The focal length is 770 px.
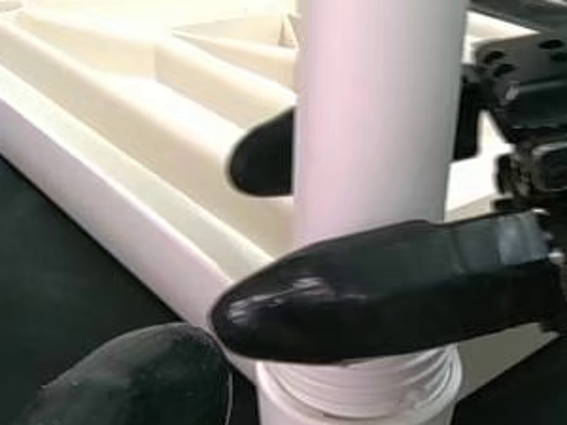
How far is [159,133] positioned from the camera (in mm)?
330

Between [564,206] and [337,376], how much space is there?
62 mm

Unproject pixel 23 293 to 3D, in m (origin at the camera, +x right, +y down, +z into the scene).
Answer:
(-0.083, 0.027, 0.256)

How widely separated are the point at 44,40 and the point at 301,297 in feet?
1.17

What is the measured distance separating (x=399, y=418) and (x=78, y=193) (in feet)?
0.54

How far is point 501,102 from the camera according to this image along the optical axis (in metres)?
0.17

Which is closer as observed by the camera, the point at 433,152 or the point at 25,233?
the point at 433,152

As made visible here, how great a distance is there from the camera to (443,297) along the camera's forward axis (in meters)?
0.14

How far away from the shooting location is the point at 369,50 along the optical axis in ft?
0.47

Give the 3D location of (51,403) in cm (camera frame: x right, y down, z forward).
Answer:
(-2.2, 1.8, 7.5)

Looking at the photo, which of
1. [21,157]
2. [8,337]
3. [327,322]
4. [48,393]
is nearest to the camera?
[48,393]

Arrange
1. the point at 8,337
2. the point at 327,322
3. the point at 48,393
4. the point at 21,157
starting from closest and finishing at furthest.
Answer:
the point at 48,393
the point at 327,322
the point at 8,337
the point at 21,157

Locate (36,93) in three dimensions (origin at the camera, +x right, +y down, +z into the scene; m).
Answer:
(-0.118, -0.057, 0.391)

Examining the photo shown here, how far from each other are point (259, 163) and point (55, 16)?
0.890 ft

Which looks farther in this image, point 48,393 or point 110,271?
point 110,271

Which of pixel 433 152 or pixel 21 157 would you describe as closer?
pixel 433 152

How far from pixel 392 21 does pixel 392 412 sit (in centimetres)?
8.5

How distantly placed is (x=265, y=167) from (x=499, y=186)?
7.5 centimetres

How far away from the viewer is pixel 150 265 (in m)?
0.26

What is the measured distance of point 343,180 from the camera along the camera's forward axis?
155 mm

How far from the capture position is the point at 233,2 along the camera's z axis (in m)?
0.54

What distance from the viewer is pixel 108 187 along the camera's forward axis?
269 mm

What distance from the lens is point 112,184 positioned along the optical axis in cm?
26.8
